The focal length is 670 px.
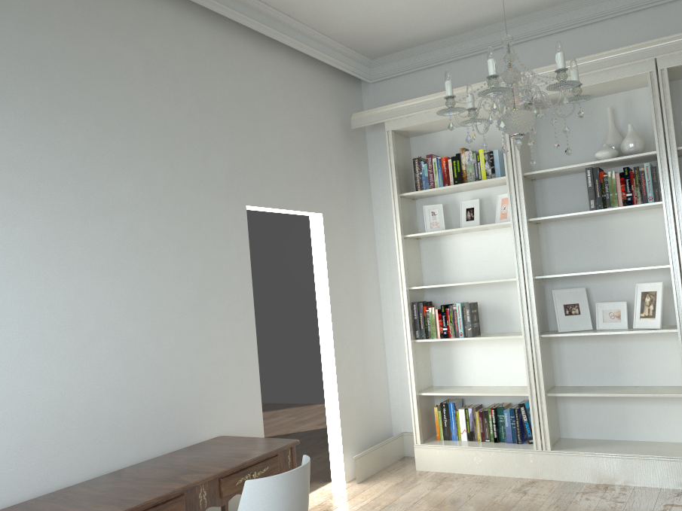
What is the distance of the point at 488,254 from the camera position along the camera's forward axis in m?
5.21

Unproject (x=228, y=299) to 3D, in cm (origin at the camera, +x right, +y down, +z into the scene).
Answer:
(-68, 27, 402)

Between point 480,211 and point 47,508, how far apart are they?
3.73 meters

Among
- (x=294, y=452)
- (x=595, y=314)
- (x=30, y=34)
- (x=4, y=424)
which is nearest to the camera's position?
(x=4, y=424)

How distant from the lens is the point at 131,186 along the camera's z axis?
3.46m

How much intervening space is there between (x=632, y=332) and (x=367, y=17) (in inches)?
111

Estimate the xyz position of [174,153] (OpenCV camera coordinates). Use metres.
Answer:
(-0.94, -0.58, 3.75)

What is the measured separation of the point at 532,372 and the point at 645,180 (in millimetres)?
1479

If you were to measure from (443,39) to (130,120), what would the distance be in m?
2.83

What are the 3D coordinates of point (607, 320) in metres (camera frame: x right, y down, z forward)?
(1.83, 0.45, 4.64)

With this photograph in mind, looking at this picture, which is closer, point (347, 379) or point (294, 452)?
point (294, 452)

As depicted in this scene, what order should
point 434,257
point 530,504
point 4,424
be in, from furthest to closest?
point 434,257, point 530,504, point 4,424

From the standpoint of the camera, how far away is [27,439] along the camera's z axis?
9.27 ft

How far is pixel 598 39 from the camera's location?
4.80 m

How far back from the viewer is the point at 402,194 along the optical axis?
5226mm

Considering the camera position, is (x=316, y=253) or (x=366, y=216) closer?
(x=316, y=253)

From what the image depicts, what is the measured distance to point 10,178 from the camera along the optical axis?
113 inches

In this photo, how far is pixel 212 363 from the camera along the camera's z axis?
384 cm

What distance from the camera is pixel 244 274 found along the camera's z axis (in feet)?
13.7

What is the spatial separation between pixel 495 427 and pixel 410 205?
6.05 feet

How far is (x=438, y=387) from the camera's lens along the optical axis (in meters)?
5.37

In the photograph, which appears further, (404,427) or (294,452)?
(404,427)

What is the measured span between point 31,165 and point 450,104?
186cm
